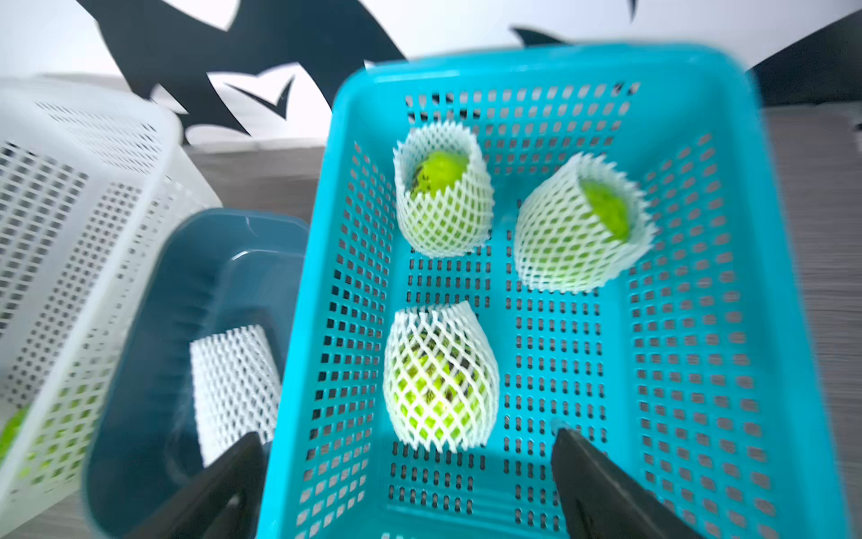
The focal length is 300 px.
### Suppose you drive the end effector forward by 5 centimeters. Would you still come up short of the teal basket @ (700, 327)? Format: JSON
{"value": true}

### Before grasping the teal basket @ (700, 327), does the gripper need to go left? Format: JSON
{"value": false}

